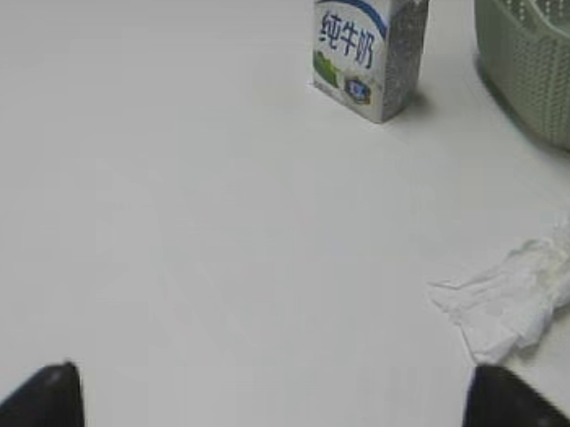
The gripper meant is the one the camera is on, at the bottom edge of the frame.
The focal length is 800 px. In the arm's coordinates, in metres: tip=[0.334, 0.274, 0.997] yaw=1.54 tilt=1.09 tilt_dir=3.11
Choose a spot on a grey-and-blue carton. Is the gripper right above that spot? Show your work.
Grey-and-blue carton: pixel (373, 26)
Spot straight below the gripper: below the image
Error right in the image ≈ 0.065 m
Error up in the image ≈ 0.333 m
Image right, in the arm's axes = (cos(yaw), sin(yaw)) = (cos(1.54), sin(1.54)) = (0.031, 1.000)
Image up, in the arm's axes = (-sin(yaw), cos(yaw)) = (-1.000, 0.031)
Move = error right × image right + error up × image up = 0.065 × (0.031, 1.000) + 0.333 × (-1.000, 0.031) = (-0.331, 0.075) m
New position = tip + move = (0.334, 0.274) + (-0.331, 0.075) = (0.003, 0.349) m
Distance to move = √((-0.331)² + 0.075²) = 0.339 m
Lined up (within 0.02 m)? 0.339 ≥ 0.02, so no
